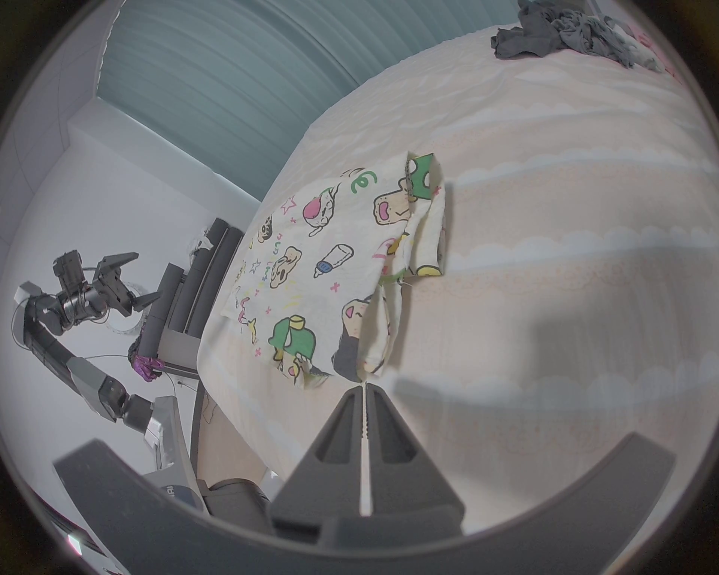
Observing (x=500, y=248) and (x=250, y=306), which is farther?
(x=250, y=306)

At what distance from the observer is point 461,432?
0.074m

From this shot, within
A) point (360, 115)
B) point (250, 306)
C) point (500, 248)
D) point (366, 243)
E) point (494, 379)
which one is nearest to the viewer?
point (494, 379)

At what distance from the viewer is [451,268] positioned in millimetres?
115

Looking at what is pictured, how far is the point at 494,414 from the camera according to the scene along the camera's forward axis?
6.8cm

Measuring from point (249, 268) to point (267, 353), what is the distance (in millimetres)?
157

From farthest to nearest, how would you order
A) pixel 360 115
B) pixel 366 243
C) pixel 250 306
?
1. pixel 360 115
2. pixel 250 306
3. pixel 366 243

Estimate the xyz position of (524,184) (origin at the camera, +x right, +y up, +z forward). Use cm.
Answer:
(11.6, 7.2, 9.9)

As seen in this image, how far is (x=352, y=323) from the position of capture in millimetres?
109

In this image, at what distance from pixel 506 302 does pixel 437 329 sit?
41 millimetres

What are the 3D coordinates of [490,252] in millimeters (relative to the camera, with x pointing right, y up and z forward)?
(79, 21, 103)

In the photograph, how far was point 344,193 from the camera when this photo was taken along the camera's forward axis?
0.153m

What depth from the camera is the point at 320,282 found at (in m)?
0.149

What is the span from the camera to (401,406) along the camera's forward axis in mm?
97

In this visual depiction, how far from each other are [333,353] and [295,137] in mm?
1917

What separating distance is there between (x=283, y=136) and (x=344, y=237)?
186.8 cm

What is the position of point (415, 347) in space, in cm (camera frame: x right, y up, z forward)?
(3.3, -3.5, 10.9)

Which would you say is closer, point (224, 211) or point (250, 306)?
point (250, 306)

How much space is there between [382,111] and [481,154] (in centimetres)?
32.3

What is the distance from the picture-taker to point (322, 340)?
122 millimetres

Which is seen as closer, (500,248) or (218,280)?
(500,248)

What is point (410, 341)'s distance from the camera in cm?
11.2

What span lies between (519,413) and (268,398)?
0.206 meters
